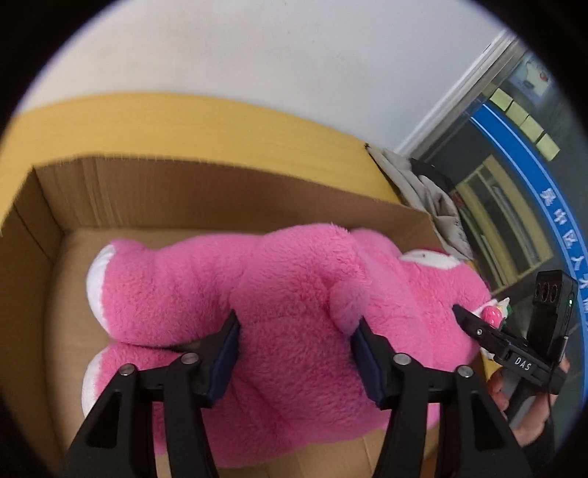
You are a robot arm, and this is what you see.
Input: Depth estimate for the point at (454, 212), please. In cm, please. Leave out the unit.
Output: 54.4
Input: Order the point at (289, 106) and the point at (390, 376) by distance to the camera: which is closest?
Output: point at (390, 376)
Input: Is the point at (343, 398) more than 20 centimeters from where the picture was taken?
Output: No
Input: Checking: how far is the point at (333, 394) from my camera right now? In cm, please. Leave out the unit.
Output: 8.7
